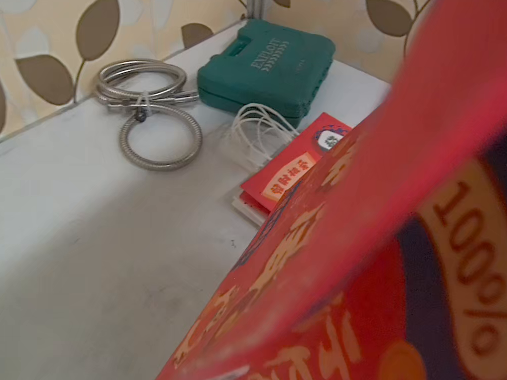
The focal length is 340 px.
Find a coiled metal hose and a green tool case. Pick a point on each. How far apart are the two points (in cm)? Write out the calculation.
Coiled metal hose: at (147, 103), depth ≈ 55.1 cm
Green tool case: at (271, 67), depth ≈ 58.7 cm
Offset in the image plane ≈ 21.7 cm
Depth offset = 58.7 - 55.1 = 3.6 cm
Total distance = sqrt(offset in the image plane^2 + depth offset^2) = sqrt(21.7^2 + 3.6^2) = 22.0 cm
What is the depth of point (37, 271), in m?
0.39
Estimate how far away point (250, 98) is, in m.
0.56
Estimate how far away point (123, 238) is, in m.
0.42
